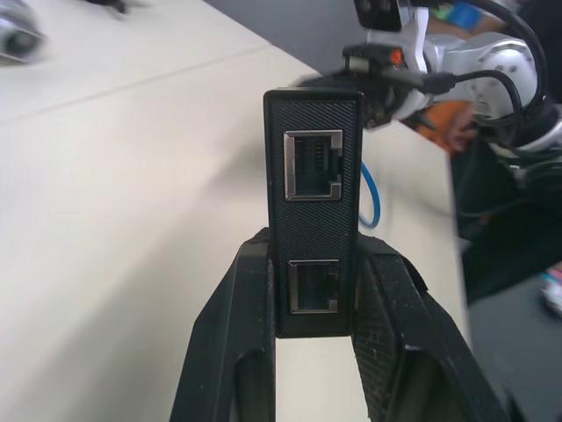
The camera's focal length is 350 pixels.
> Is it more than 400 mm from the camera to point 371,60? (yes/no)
No.
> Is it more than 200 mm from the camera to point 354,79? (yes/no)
Yes.
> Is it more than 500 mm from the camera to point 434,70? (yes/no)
No.
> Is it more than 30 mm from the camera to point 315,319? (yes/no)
Yes.
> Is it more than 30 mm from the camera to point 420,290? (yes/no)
Yes.
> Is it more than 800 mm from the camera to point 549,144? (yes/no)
No.
